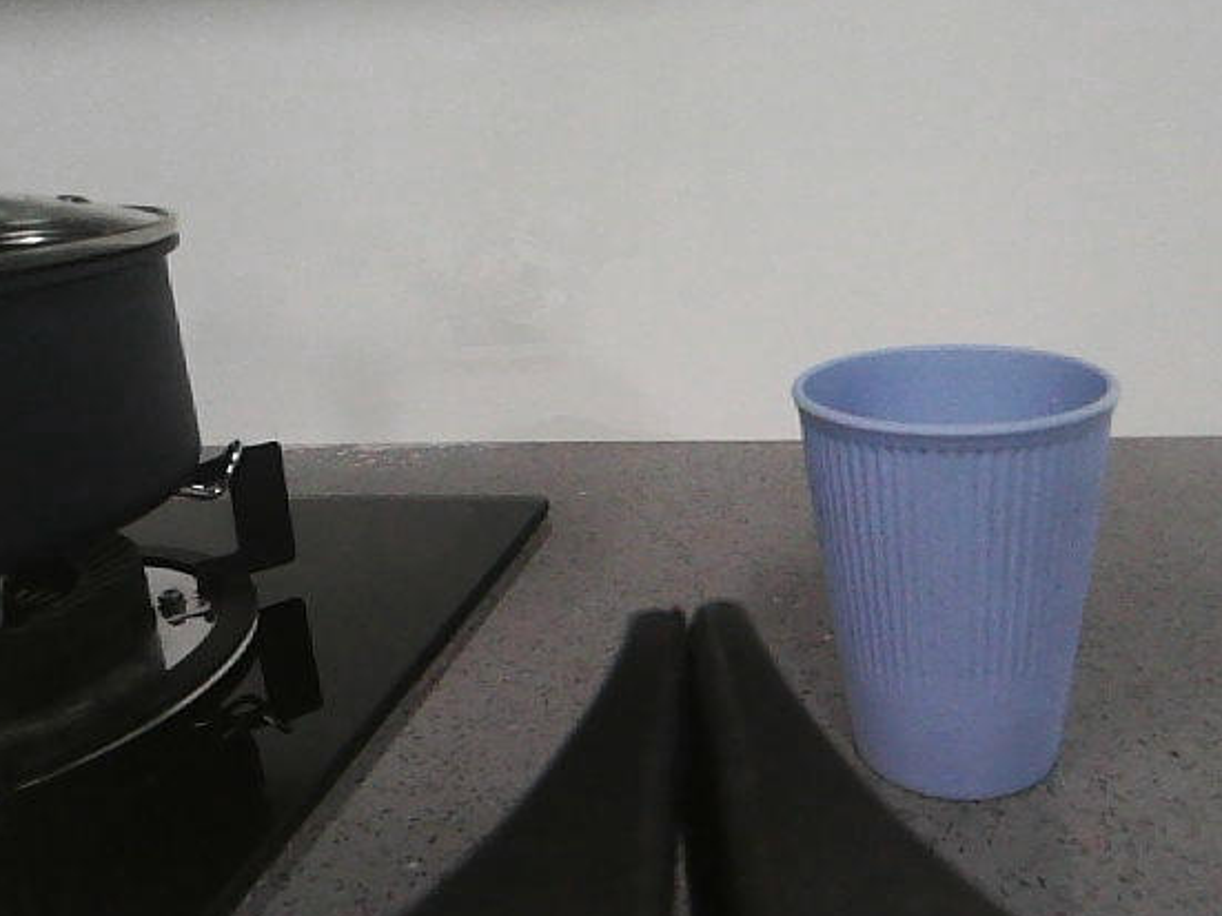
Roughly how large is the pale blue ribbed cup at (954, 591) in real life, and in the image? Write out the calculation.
Actual span: about 12.3 cm
Opposite edges: (954, 347), (954, 797)
Span in the image = 797 - 347 = 450 px
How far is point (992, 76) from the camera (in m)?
0.513
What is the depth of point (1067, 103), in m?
0.511
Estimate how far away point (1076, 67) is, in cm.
50.6
